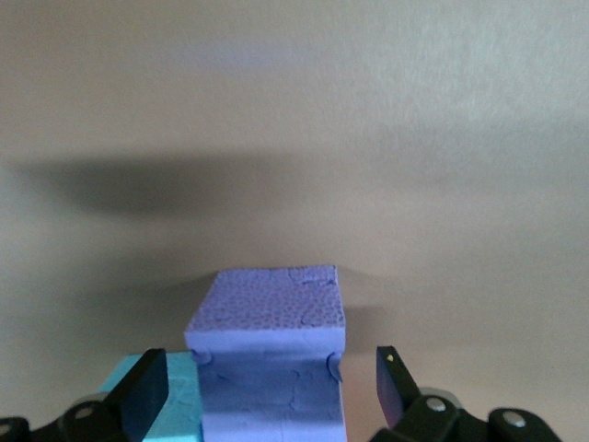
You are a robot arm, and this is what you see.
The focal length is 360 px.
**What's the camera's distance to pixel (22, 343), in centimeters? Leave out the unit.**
20.7

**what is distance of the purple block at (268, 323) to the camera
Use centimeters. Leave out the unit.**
13.4

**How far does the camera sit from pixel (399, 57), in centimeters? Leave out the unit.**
15.8

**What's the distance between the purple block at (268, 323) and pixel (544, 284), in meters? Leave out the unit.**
0.147

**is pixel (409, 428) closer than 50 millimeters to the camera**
no

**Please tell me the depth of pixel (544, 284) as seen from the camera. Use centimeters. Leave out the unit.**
18.2

